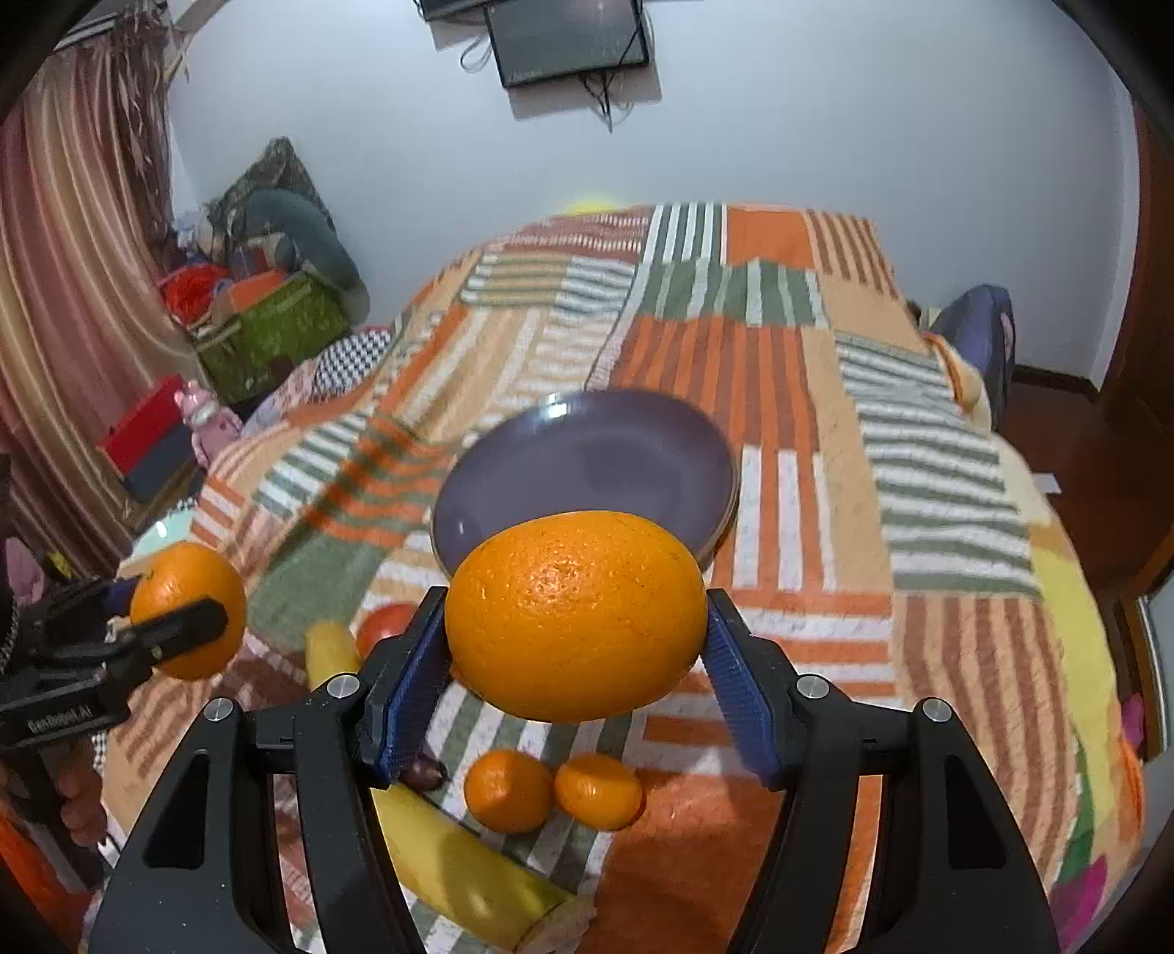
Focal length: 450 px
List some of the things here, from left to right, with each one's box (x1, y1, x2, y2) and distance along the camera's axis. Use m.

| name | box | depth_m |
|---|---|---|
| pink plush toy | [174, 380, 242, 469] | 0.743 |
| green box | [196, 272, 350, 404] | 1.280 |
| dark gray plate | [432, 390, 739, 576] | 0.291 |

